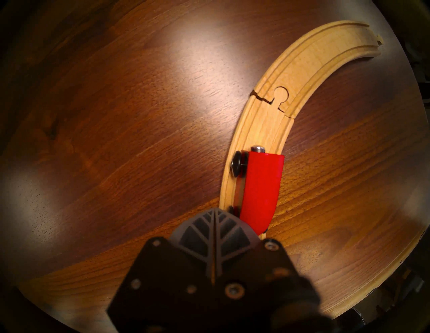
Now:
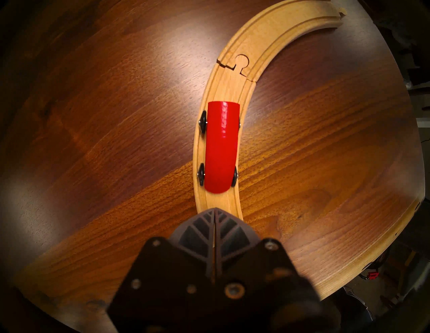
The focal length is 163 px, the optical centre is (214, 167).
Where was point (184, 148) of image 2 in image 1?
[209, 184]
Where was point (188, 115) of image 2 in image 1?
[216, 150]
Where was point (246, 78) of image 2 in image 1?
[284, 115]
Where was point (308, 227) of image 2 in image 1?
[326, 263]
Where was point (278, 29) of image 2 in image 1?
[320, 58]
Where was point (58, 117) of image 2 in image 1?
[68, 139]
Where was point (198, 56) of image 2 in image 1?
[231, 83]
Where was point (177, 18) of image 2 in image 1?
[207, 33]
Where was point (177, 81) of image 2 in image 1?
[206, 111]
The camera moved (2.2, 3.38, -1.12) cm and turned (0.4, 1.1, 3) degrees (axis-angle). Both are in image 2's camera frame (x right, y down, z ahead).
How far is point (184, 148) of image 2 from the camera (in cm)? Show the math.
Match in image 1: (209, 184)
Lens distortion: small
Corrected for the turn = (209, 184) rotated by (-0.4, -1.1, -3) degrees = (207, 185)
Parallax in y = 185 - 148 = 37 px
Pixels from centre = 185 - 167 = 18 px
Depth = (focal length * move down - pixels from centre * move ahead) / parallax = (163 * 3.38 - 18 * (-1.12)) / 37 = (550.94 - (-20.16)) / 37 = 571.1 / 37 = 15.4 cm
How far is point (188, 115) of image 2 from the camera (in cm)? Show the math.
Match in image 1: (216, 150)
Lens distortion: small
Corrected for the turn = (216, 150) rotated by (-0.4, -1.1, -3) degrees = (212, 151)
Parallax in y = 151 - 115 = 36 px
Pixels from centre = 151 - 167 = -16 px
Depth = (focal length * move down - pixels from centre * move ahead) / parallax = (163 * 3.38 - (-16) * (-1.12)) / 36 = (550.94 - 17.92) / 36 = 533.02 / 36 = 14.8 cm
